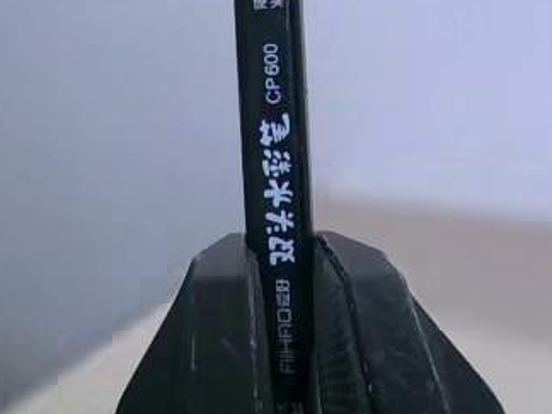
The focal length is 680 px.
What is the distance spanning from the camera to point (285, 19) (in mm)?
94

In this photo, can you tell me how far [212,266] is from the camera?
0.09 m

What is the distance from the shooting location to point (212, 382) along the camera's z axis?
0.215 feet

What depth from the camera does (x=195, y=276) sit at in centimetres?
8.4

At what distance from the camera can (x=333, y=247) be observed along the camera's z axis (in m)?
0.09

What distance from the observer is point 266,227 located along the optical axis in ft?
0.31

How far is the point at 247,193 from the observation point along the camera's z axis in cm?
9.6

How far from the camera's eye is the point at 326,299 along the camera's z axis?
0.277 feet
